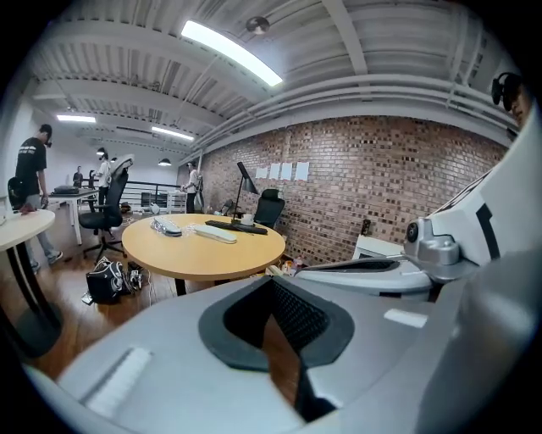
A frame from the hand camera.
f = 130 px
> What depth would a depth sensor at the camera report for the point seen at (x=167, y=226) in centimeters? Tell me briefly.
Somewhere near 60 cm.
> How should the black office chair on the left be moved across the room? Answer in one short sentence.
Roll it slowly on its base, steering clear of the items and cables on the floor.
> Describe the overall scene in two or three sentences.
This is an indoor workspace with a brick wall, a wooden floor and a white ceiling with exposed beams and pipes. A round wooden-topped table holds a few items, with office chairs nearby and people standing in the background. Grey and white robot parts fill the foreground.
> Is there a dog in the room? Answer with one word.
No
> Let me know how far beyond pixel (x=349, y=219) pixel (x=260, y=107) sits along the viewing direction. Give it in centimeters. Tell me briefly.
Around 40 cm deeper.
